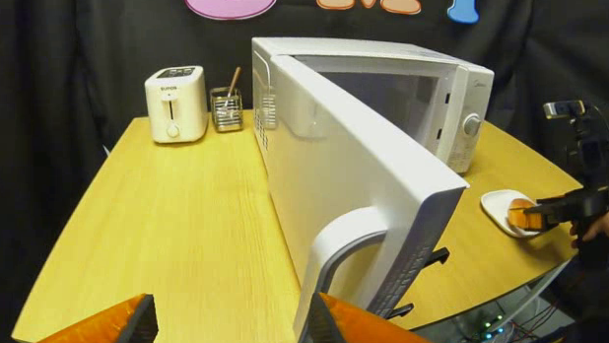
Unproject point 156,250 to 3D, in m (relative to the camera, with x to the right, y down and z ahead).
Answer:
(-0.190, 0.121, 0.368)

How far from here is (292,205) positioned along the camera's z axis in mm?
363

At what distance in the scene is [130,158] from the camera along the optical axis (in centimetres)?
57.6

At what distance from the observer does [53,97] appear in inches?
22.76

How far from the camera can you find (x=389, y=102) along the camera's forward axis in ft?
1.988

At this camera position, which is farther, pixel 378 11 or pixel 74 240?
pixel 378 11

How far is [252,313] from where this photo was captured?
1.008 ft

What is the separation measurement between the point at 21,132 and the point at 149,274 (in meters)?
0.503

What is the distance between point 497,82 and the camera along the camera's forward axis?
0.978 m

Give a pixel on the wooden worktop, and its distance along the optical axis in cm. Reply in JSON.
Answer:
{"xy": [185, 238], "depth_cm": 39.9}

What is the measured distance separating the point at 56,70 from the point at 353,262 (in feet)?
2.704

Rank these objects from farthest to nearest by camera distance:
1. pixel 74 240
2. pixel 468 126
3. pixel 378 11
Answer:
pixel 378 11 → pixel 468 126 → pixel 74 240

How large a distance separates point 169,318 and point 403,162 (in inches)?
11.51

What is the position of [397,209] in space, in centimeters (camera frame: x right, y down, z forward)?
(4.6, 2.1, 15.0)

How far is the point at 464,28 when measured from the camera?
0.853 meters

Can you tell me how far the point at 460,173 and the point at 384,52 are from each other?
1.081 feet

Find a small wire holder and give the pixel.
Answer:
(226, 110)

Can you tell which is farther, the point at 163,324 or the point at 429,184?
the point at 163,324

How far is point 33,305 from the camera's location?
0.775ft
